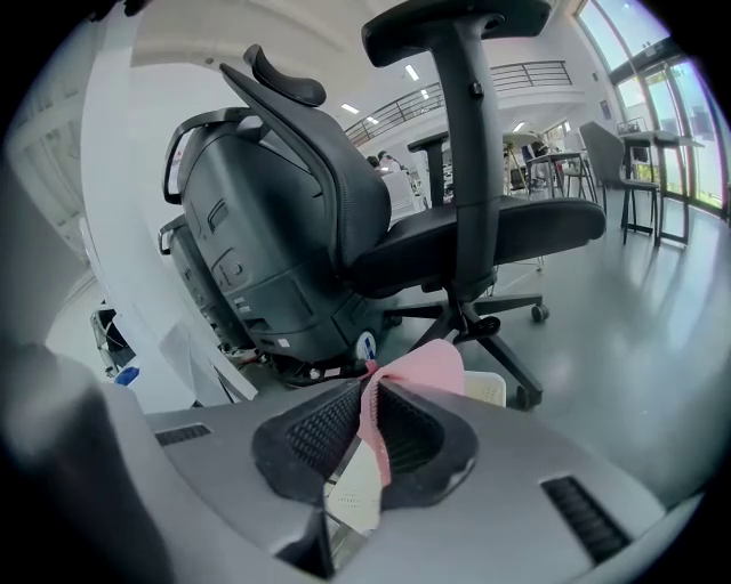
State how much farther from the camera the spot at <335, 313> is than the spot at <462, 168>. [centimetres] Return JSON.
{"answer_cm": 40.2}

How much is the distance from the spot at <234, 250> to the spot at <232, 194> (centimetres)? Return JSON.
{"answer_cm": 15.6}

Which is nearer in depth, the spot at <232, 194> or the spot at <428, 232>? Return JSON.
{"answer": "spot at <428, 232>"}

What's farther from the viewpoint: the spot at <319, 380> or the spot at <234, 250>? Return JSON.
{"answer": "spot at <319, 380>"}

